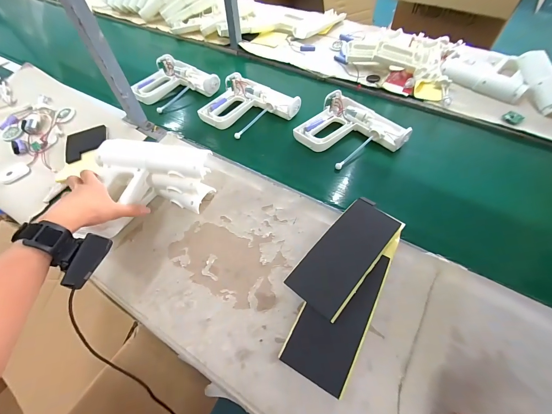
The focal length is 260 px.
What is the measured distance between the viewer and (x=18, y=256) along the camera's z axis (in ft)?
0.914

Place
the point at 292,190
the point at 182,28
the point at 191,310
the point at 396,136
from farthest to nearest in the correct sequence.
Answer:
the point at 182,28 > the point at 396,136 > the point at 292,190 > the point at 191,310

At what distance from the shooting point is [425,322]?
38.7cm

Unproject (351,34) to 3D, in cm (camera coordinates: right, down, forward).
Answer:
(25.0, -56.6, 84.3)

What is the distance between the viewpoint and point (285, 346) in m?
0.373

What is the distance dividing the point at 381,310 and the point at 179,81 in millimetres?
784

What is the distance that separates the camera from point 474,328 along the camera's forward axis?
37.5 cm

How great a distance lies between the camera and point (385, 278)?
16.28 inches

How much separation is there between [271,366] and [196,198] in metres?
0.311

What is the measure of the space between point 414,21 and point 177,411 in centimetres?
169.2

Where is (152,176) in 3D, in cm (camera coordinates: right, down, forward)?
(-23.5, -5.8, 48.5)

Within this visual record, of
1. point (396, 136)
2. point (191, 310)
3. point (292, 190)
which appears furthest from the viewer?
point (396, 136)

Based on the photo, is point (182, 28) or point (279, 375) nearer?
point (279, 375)

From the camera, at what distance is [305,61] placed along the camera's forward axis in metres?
0.788

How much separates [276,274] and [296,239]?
0.076 metres

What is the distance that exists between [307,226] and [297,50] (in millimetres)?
637

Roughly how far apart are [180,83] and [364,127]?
54.8cm

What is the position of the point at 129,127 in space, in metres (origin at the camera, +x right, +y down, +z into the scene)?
(-0.376, -0.203, 0.658)

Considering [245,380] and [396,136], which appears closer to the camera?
[245,380]

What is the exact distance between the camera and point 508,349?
0.359 m

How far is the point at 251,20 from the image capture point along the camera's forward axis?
0.911 metres

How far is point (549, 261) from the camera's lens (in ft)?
1.797

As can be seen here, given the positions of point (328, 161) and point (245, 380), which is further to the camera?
point (328, 161)
